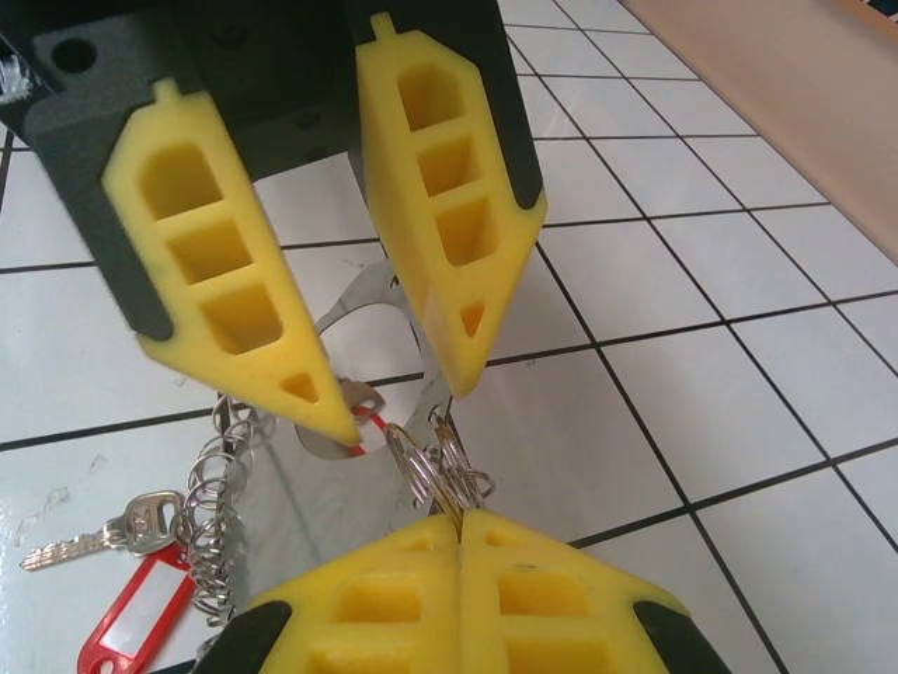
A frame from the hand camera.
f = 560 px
What's the left-right, up-down, front-back correction to get the jaws on the red tag near column 133, row 611?
The fingertips need to go 114 millimeters to the left, 100 millimeters down and 63 millimeters forward.
How far do the fingertips need to slide left or right to match up with the silvery key near column 112, row 534?
I'd say 129 millimeters to the left.
How much farther forward along the gripper's axis is the silvery key near column 112, row 534 than the fingertips?
Approximately 85 millimeters.
